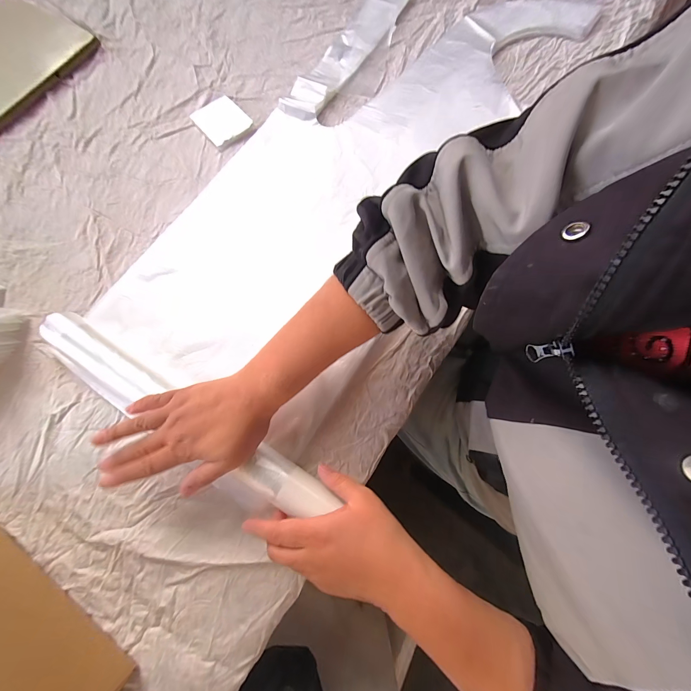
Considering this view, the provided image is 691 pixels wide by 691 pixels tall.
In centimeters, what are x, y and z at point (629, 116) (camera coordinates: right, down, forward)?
(13.7, -11.0, 14.5)

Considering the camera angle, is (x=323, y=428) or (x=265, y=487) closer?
(x=265, y=487)

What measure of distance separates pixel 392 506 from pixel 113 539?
72.9 cm

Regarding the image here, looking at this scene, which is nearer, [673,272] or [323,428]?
[673,272]

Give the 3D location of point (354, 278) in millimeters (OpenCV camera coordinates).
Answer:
(7, -51, 232)

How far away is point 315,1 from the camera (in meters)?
0.496

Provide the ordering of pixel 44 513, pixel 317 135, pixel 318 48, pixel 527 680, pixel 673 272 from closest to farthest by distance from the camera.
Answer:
pixel 673 272 → pixel 527 680 → pixel 44 513 → pixel 317 135 → pixel 318 48

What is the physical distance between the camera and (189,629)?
282mm

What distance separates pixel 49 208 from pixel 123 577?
46.8cm

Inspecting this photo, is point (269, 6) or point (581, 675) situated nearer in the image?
point (581, 675)

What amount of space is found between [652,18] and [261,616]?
96.8 cm

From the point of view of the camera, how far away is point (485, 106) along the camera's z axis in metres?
0.403

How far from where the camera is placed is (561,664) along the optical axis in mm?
186

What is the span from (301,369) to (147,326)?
22.5 centimetres

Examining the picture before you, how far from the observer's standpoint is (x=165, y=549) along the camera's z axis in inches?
11.52

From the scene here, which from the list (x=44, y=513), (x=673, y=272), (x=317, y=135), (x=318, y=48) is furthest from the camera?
(x=318, y=48)

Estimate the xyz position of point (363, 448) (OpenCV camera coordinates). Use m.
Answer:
(0.019, 0.110, 0.323)

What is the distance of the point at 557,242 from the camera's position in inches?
5.84

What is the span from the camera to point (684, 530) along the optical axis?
115mm

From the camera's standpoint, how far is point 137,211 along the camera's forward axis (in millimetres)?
407

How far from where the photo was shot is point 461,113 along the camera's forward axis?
403 mm

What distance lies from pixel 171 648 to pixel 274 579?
0.344 ft

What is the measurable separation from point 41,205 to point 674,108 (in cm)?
63.4
